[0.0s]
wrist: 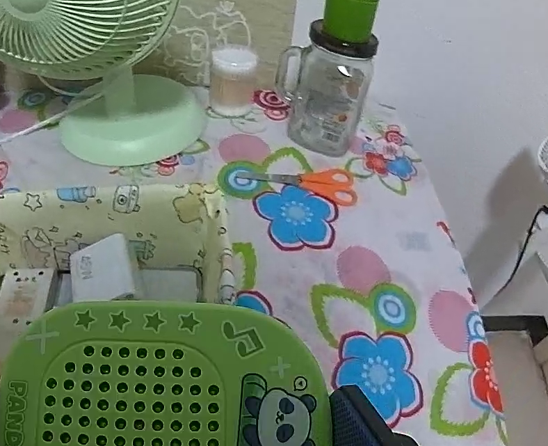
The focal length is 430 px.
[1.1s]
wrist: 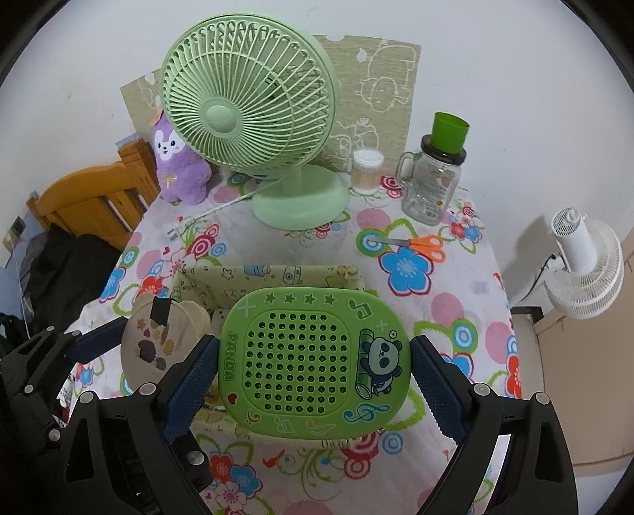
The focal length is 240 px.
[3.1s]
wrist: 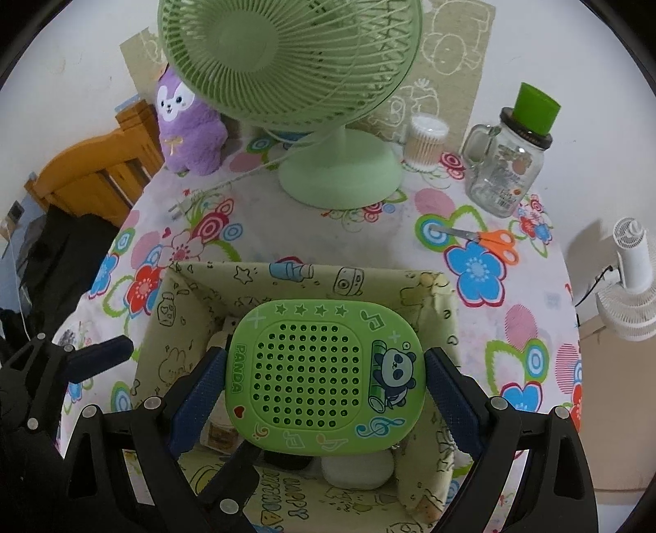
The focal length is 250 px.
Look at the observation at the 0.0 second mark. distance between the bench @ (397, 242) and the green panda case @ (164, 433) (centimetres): 35.9
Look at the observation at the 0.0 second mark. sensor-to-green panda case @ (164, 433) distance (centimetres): 9.5
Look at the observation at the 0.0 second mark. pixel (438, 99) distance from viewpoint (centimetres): 61.8
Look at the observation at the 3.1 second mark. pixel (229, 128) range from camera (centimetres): 38.0
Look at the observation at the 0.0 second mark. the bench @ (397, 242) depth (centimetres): 41.9
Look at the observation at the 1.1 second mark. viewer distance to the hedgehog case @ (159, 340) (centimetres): 13.1
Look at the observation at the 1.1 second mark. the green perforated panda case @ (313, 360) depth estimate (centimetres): 10.6
